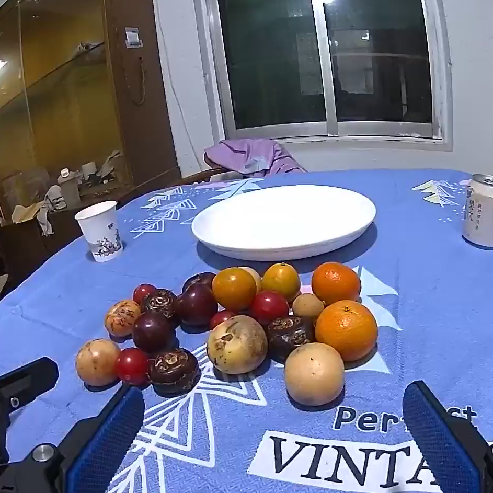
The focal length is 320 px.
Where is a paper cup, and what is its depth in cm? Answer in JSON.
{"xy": [96, 221], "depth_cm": 43.0}
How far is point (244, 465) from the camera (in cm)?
17.3
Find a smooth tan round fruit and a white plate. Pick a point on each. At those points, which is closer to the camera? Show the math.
Smooth tan round fruit: pixel (314, 368), depth ≈ 20.2 cm
White plate: pixel (285, 221), depth ≈ 48.2 cm
Compare the depths: 20.2 < 48.2
Answer: smooth tan round fruit
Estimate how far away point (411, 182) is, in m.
0.604
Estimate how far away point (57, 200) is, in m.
1.236
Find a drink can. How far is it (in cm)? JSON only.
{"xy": [485, 210], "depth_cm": 33.7}
